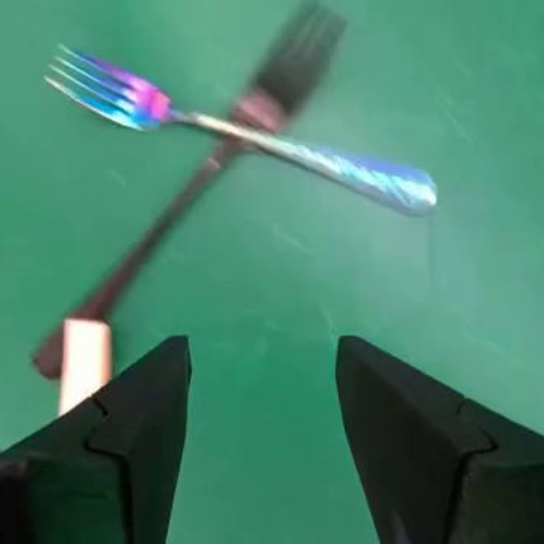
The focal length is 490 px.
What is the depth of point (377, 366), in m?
0.087
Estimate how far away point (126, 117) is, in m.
0.243
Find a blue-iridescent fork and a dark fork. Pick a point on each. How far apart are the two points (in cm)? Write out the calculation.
Blue-iridescent fork: at (98, 85), depth ≈ 24.8 cm
Dark fork: at (290, 70), depth ≈ 23.1 cm
Gap in the image plane ≈ 9.5 cm
Depth gap = 24.8 − 23.1 = 1.7 cm
Straight-line distance = √(gap in the image plane² + depth gap²) = √(9.5² + 1.7²) = 9.7 cm
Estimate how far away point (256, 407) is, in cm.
21.7
